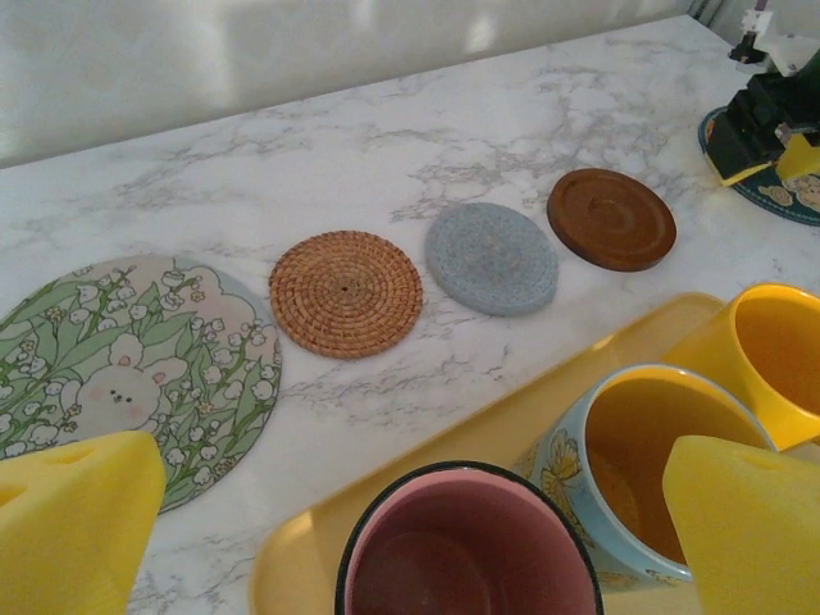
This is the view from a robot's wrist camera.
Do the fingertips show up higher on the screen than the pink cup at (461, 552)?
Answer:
yes
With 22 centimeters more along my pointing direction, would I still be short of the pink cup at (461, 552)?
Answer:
no
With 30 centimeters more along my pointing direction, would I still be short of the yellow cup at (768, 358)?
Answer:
no
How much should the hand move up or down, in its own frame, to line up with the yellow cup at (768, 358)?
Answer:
down 10.4 centimeters
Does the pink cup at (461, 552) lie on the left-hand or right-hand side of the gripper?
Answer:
right
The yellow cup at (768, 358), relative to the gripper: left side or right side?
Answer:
right
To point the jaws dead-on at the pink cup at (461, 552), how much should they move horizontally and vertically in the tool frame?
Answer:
right 2.5 centimeters, then down 16.8 centimeters
